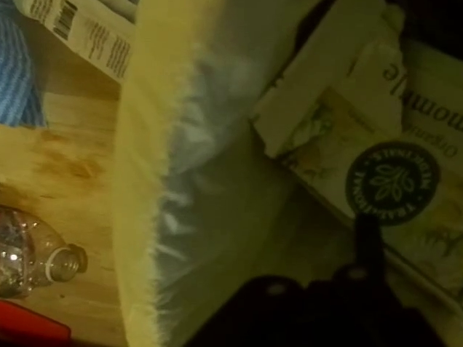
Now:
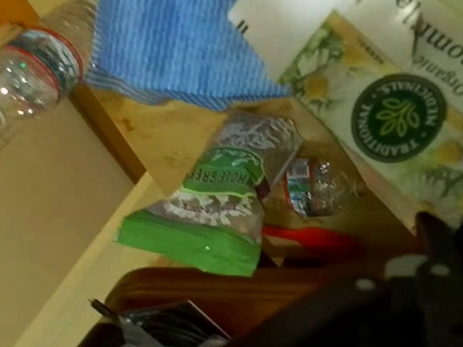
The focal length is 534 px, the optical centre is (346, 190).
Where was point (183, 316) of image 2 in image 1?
out of view
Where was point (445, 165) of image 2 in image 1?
moved
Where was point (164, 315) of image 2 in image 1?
out of view
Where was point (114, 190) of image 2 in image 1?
out of view
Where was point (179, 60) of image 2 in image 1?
out of view
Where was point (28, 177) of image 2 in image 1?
out of view
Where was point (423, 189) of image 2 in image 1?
moved
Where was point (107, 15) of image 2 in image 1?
out of view
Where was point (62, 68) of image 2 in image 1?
out of view
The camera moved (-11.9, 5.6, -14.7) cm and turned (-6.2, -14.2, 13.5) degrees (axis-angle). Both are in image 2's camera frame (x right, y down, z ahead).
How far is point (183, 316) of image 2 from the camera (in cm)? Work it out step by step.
Same point in image 1: out of view, so can't triangulate
Depth ~ 66.6 cm
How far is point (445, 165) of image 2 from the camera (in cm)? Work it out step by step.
Same point in image 1: it moved, so can't triangulate
Depth ~ 16.2 cm
